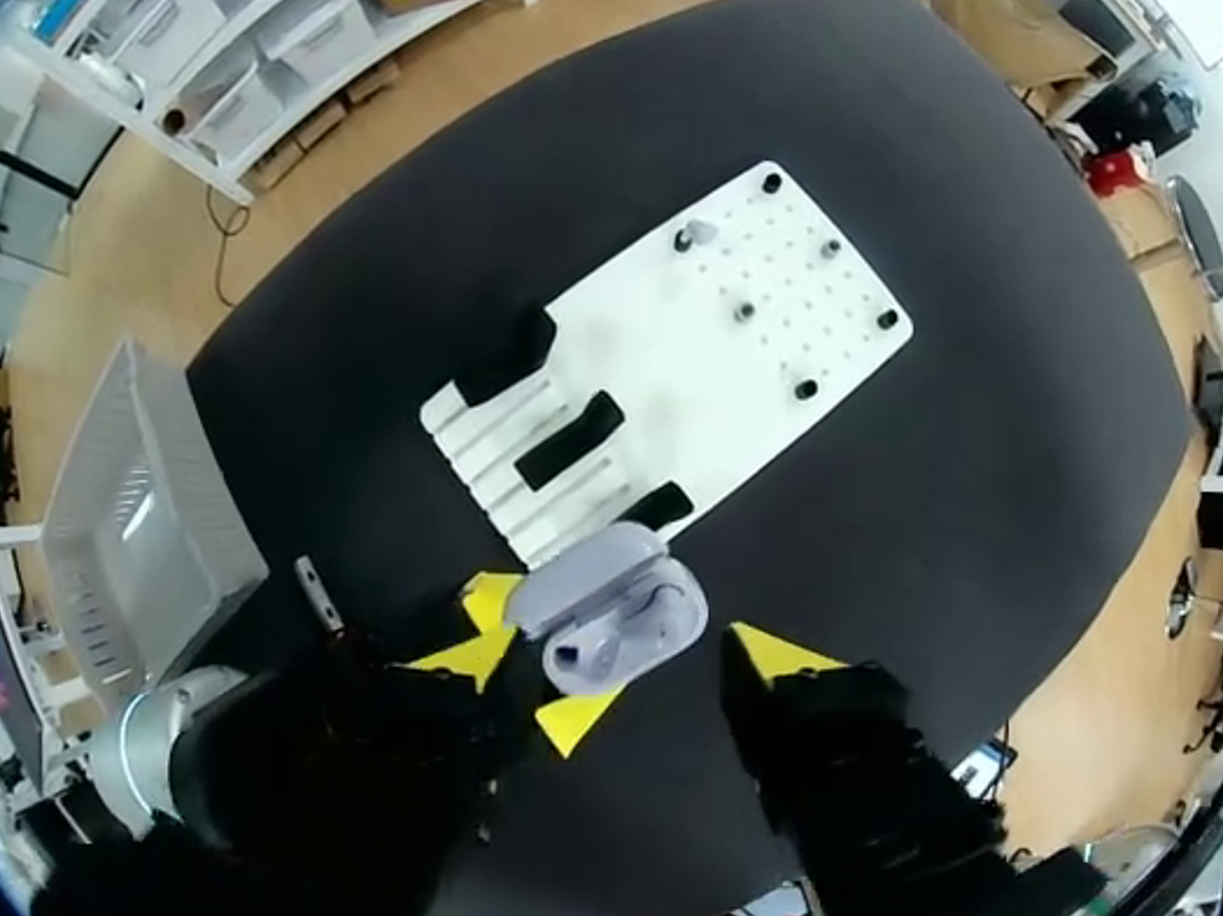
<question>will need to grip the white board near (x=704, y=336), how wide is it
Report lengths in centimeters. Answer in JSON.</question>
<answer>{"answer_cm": 15.9}</answer>
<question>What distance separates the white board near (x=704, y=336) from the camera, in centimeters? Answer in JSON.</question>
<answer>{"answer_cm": 29.3}</answer>
